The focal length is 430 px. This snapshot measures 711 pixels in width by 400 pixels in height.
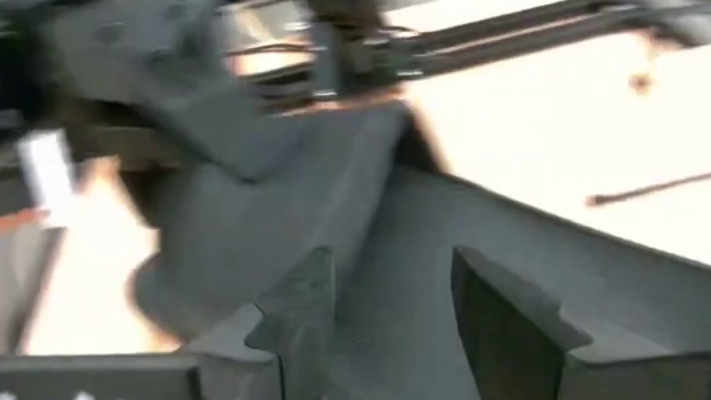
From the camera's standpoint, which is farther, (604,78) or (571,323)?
(604,78)

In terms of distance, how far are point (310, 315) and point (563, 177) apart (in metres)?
0.39

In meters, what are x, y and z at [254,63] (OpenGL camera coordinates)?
(-0.141, 0.191, -0.600)

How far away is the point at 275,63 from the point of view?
0.58 m

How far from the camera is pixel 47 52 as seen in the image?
14.8 centimetres

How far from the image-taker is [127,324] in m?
0.38

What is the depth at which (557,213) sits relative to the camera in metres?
0.38

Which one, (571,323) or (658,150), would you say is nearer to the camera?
(571,323)

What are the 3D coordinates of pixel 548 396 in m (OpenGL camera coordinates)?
(0.029, -0.029, -0.064)

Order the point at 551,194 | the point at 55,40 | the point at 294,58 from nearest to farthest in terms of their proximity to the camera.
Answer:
the point at 55,40 < the point at 551,194 < the point at 294,58

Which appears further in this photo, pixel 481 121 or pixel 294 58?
pixel 294 58

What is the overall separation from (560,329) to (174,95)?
133 millimetres

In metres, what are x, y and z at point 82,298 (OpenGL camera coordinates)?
(-0.255, -0.092, -0.404)

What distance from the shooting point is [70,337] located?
37.9 cm

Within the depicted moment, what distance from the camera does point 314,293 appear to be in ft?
0.26

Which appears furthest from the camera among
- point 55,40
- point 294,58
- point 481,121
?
point 294,58

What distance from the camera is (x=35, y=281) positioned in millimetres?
426

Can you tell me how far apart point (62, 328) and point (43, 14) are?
0.34 metres

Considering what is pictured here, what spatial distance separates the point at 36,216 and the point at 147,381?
0.56 meters

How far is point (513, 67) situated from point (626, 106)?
0.430 feet

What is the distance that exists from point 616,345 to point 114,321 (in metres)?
0.42

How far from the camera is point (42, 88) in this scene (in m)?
0.16

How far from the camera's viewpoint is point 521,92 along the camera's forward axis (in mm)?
482
